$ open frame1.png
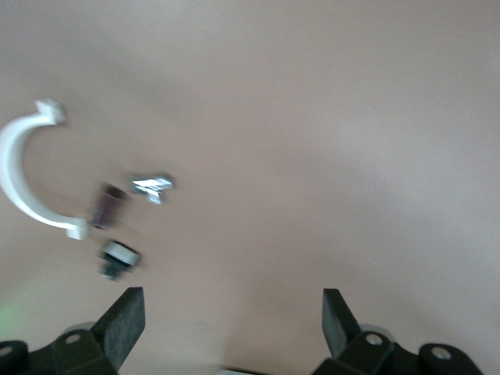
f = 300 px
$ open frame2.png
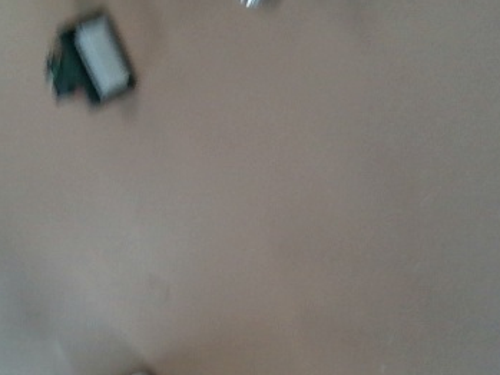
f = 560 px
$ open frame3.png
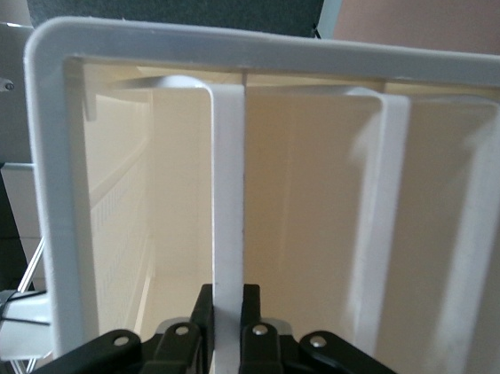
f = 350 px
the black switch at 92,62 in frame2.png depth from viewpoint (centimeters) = 32.6
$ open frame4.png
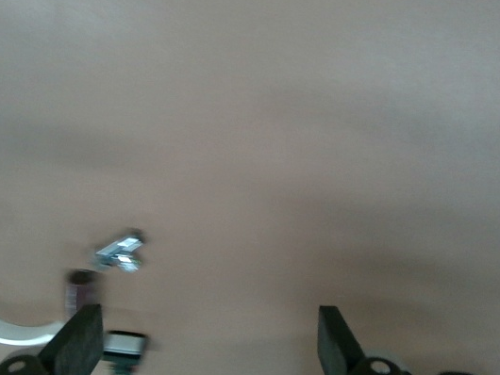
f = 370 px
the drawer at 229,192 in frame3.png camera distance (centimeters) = 12.9
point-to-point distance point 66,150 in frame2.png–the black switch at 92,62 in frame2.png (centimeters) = 10.5
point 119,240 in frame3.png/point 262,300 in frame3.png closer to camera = point 262,300 in frame3.png
